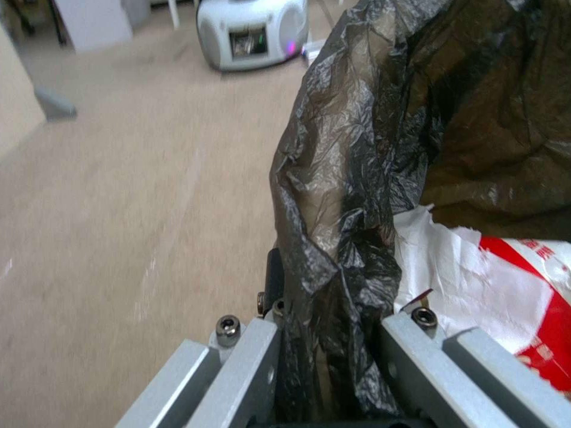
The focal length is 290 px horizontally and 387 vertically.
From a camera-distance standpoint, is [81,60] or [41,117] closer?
[41,117]

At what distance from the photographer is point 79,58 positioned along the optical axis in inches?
68.77

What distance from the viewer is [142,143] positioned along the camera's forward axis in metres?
0.991

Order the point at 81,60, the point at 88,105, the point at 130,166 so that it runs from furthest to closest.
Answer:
the point at 81,60, the point at 88,105, the point at 130,166

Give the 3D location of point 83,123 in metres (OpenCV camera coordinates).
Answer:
(-0.798, -0.270, 1.142)

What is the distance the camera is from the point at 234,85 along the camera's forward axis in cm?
121.5

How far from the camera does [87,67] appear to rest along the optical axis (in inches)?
63.67

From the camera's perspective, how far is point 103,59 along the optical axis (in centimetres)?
168.8

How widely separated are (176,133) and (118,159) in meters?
0.195

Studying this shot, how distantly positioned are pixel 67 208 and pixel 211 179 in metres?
0.399

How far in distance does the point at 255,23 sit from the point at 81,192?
816 millimetres

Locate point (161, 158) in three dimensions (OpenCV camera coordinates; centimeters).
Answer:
(-39.2, -13.2, 91.8)

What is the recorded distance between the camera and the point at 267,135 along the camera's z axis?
0.940 metres

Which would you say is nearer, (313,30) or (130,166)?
(130,166)

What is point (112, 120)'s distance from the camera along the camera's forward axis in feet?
3.717

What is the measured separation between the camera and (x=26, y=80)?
1.146 meters

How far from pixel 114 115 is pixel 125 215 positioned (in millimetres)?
570

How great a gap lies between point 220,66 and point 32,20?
7.228 feet

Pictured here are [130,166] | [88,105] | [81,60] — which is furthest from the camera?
[81,60]

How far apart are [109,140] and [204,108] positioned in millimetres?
344

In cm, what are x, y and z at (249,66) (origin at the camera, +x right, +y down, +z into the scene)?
(-16.3, -50.0, 131.6)

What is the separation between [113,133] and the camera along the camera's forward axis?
1058 millimetres

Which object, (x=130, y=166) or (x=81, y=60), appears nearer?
(x=130, y=166)
